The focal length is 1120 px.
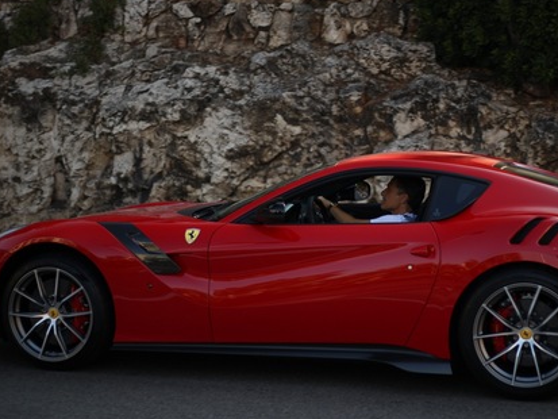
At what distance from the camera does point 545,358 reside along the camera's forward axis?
6038 millimetres

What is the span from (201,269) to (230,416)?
3.34ft

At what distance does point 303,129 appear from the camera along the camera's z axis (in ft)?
41.8

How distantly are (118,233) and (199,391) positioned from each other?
1.08 m

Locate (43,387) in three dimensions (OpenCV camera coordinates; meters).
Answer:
(-1.34, 1.01, 6.48)

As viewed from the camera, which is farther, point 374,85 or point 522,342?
point 374,85

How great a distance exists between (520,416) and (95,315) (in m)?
2.55

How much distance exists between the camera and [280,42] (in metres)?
14.1

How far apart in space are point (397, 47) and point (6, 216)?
17.0 feet

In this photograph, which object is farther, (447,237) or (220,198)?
(220,198)

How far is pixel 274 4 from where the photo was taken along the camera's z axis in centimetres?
1426

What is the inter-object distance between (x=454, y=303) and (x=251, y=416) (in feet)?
4.09

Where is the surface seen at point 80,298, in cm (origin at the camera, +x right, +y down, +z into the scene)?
(-119, 53, 679)

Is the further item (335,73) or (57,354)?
(335,73)

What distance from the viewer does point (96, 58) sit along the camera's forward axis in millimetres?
14661

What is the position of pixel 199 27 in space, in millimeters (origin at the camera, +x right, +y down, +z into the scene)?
(-1027, -2346, 14568)

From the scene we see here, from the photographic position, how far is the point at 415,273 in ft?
20.0

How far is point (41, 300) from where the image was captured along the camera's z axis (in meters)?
6.86

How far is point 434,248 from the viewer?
20.1ft

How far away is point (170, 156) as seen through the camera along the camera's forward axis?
13.0m

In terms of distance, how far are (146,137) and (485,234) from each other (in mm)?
7685
